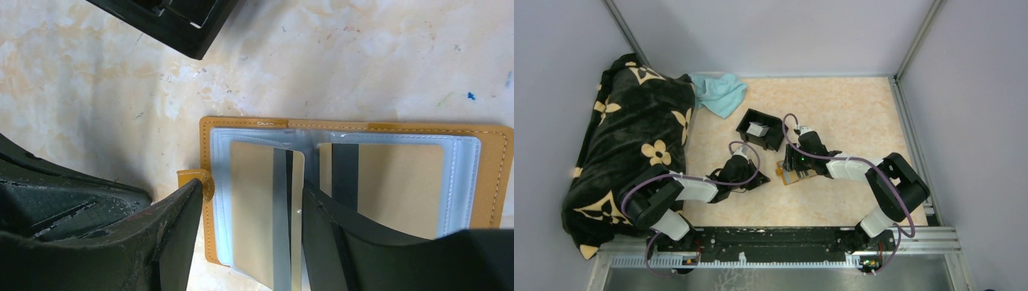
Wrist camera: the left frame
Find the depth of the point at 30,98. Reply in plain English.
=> Its depth is about 9.5 in.
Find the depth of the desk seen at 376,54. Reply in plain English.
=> Its depth is about 5.0 in.
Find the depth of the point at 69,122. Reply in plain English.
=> Its depth is about 8.9 in.
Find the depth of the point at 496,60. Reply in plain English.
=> Its depth is about 4.4 in.
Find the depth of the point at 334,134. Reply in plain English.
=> Its depth is about 5.5 in.
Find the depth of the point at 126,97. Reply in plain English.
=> Its depth is about 7.7 in.
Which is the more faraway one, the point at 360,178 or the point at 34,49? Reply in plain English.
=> The point at 34,49 is farther.
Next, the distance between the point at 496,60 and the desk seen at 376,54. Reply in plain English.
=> Best guess: 1.9 in.
